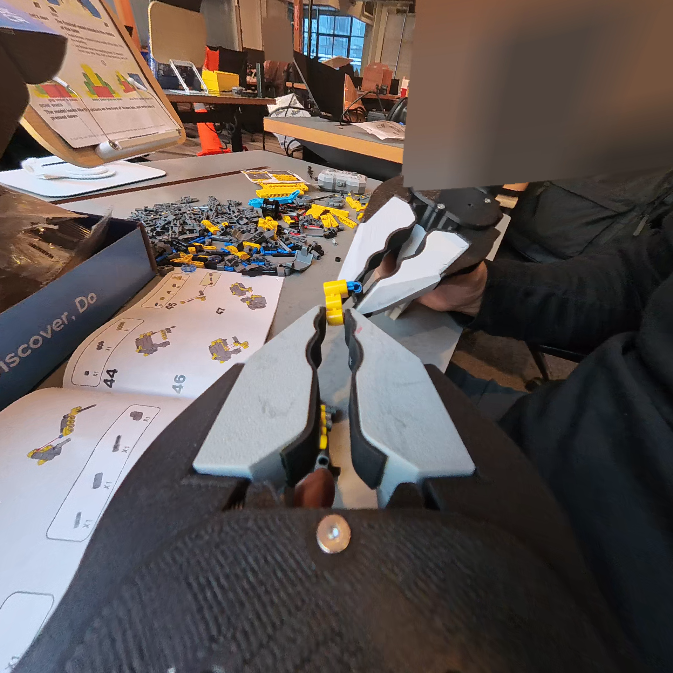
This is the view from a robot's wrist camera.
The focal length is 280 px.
### i need the depth for the small yellow plastic angled connector seen at (x=333, y=300)
No need to be exact.
6in.

### i need the depth for the grey tabletop seen at (x=306, y=277)
No need to be exact.
14in.

### i need the depth for pixel (x=224, y=323)
No need to be exact.
10in.

### i need the depth for the open white instruction booklet seen at (x=189, y=327)
No need to be exact.
9in.

